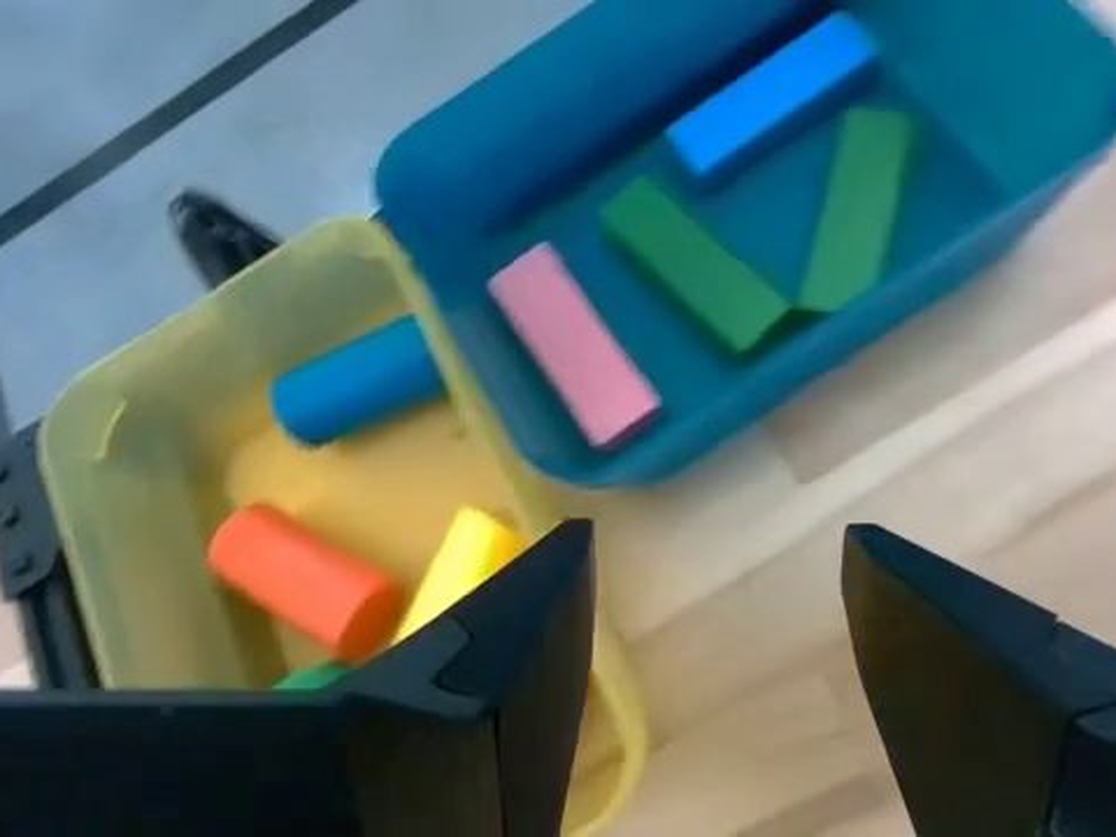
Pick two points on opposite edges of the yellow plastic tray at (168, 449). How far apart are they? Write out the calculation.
Physical span ≈ 13.0 cm
Edge pixels: (76, 580), (462, 361)
Span in the image = √((462 - 76)² + (580 - 361)²) = 444 px
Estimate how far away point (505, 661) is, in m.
0.066
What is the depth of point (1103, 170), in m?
0.249
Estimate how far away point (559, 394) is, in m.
0.257
